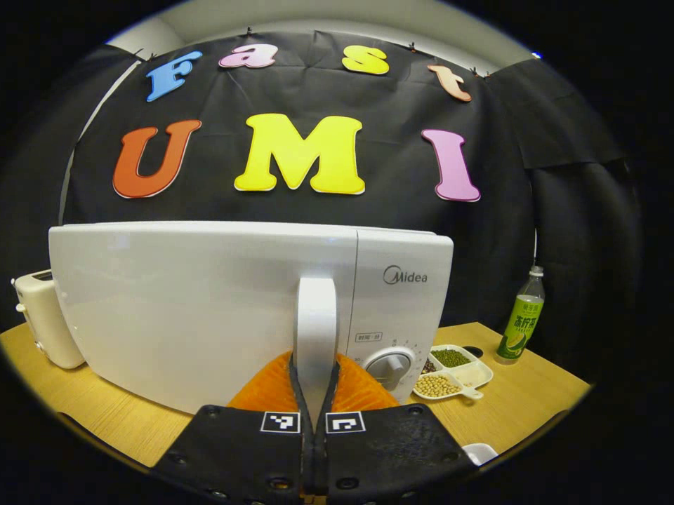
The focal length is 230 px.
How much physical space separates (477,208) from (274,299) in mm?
684

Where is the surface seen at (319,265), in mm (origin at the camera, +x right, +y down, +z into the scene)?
(-10, 9, 130)

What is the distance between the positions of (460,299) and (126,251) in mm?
735

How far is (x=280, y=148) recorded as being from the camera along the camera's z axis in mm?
518

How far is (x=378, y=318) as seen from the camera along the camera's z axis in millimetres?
140

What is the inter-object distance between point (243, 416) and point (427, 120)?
2.678 ft

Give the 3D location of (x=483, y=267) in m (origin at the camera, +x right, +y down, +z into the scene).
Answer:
(0.458, 0.051, 0.591)

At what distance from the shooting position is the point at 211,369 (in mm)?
126

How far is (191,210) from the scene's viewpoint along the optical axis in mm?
488

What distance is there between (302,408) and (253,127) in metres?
0.673

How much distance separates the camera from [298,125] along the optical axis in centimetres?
52.3

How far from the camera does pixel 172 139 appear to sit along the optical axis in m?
0.453

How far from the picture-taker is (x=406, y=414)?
0.062 meters

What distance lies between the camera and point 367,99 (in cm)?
54.2

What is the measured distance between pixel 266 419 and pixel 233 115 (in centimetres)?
73.1

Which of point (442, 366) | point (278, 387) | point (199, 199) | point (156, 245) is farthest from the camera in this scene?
point (199, 199)

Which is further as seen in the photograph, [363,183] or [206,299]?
[363,183]

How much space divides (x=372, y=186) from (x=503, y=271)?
20.78 inches

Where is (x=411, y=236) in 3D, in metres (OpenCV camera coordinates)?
(0.048, -0.012, 0.138)

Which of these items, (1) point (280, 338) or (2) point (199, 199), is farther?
(2) point (199, 199)

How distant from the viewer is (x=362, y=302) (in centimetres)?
13.7

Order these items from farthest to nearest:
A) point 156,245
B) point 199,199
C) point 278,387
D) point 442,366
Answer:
point 199,199 > point 442,366 > point 156,245 > point 278,387
